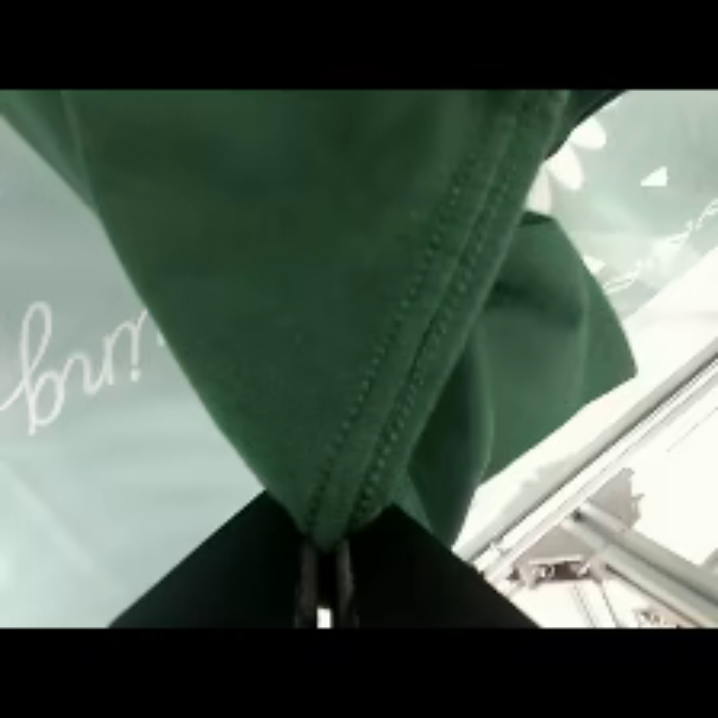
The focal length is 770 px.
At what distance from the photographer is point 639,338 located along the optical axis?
14.92 inches

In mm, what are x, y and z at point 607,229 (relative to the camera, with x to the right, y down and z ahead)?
(125, -65, 351)

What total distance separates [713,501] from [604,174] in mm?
208

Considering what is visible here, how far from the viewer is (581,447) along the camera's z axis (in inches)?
14.92

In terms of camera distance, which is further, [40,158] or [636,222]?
[636,222]

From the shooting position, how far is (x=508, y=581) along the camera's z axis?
376 millimetres

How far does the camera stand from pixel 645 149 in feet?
1.143

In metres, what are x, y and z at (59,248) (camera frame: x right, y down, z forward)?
(-0.089, -0.040, 0.249)

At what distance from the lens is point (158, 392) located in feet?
0.911

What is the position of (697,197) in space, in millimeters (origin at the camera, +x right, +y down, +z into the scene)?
(175, -84, 371)

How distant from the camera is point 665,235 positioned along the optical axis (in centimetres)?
36.8

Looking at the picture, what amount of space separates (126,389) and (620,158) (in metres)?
0.236

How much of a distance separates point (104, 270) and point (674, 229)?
268 millimetres

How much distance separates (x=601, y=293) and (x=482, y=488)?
106mm

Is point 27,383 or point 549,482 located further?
point 549,482

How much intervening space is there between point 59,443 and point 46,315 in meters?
0.046

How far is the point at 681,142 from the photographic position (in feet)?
1.170

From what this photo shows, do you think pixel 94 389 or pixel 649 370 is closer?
pixel 94 389

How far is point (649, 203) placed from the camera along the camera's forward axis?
1.174ft

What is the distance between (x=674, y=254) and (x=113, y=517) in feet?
0.936

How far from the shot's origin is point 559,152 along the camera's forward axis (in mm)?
327
